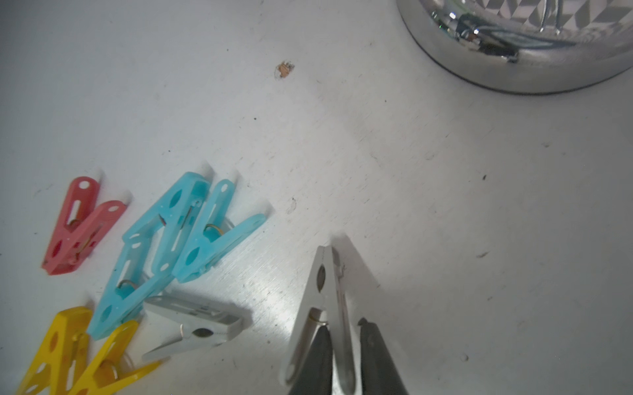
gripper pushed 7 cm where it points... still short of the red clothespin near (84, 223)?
no

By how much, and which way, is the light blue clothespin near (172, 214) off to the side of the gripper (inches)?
left 3.8 in

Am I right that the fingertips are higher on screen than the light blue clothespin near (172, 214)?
no

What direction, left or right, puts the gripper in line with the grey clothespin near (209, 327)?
left

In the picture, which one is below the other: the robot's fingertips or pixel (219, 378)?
pixel (219, 378)

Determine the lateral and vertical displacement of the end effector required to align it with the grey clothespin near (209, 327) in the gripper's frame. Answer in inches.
left 2.7 in, down 0.9 in

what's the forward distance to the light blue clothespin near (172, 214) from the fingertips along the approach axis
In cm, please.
5.2 cm

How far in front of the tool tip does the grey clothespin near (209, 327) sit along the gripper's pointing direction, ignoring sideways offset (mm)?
17 mm

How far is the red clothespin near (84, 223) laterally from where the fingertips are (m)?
left 0.157 m

